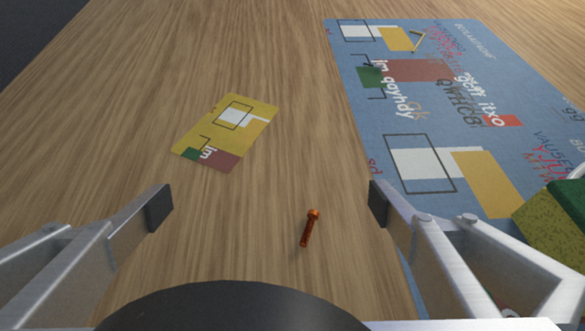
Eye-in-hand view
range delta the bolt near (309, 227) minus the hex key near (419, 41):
-6.7 inches
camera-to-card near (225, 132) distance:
9.3 inches
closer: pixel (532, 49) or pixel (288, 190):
Pixel (288, 190)
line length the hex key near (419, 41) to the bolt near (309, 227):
11.5 inches
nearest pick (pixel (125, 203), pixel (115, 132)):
Pixel (125, 203)
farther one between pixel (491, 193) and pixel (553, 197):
Pixel (491, 193)
